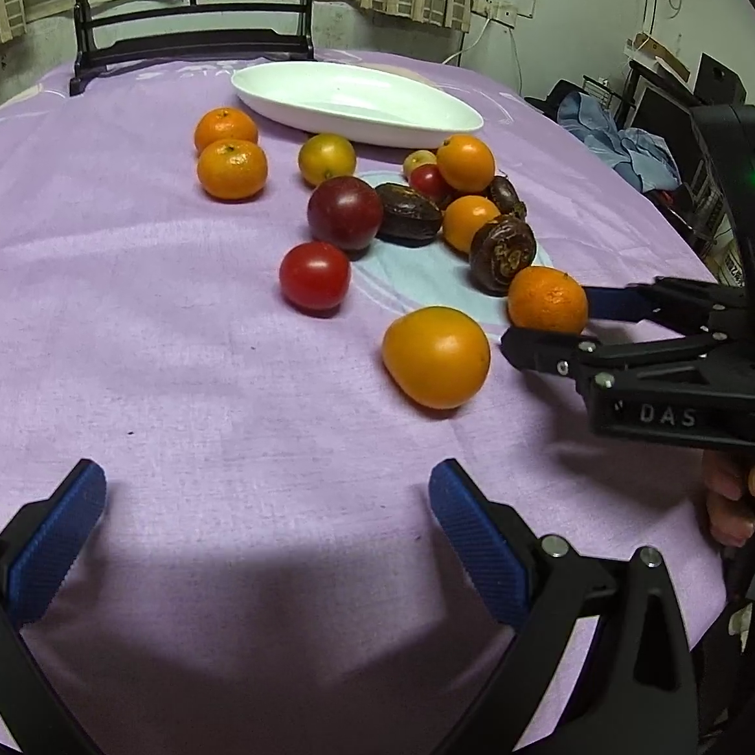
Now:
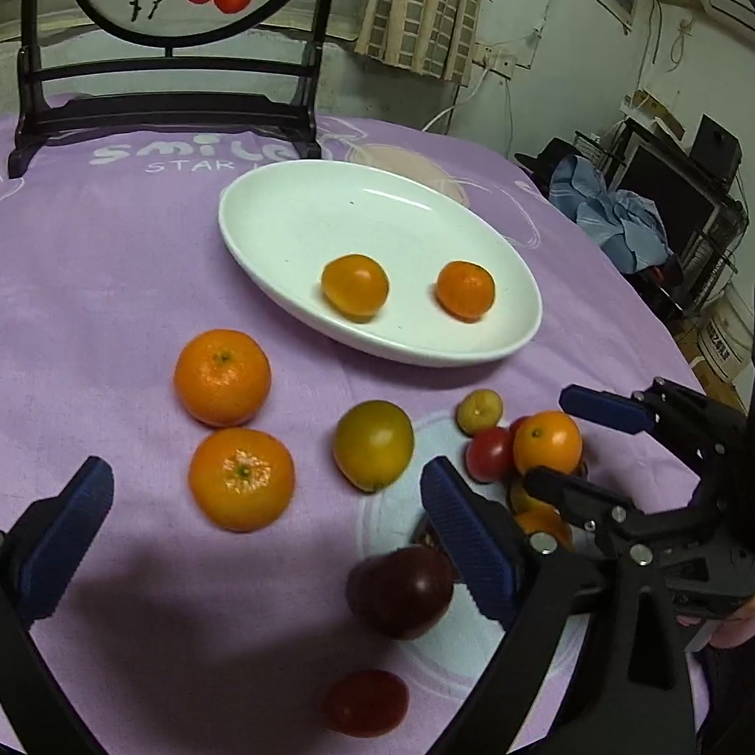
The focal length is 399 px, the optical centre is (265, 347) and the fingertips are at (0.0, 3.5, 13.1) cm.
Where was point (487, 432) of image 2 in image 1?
[420, 168]
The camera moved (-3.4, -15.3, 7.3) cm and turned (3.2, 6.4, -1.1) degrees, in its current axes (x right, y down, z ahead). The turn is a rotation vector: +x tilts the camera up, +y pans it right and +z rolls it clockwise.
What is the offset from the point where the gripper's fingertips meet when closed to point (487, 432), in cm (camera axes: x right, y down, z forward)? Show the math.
In image 1: (420, 168)
Lens distortion: too large to triangulate
Depth by eye ≈ 18.1 cm
Right of the camera ≈ 11.6 cm
Down from the camera ≈ 4.4 cm
From the fingertips = (right, down, depth) - fingertips = (11.6, 4.4, 18.1) - (0.0, 3.5, 13.1) = (11.6, 0.9, 5.0) cm
Is that point where the fingertips would close? no
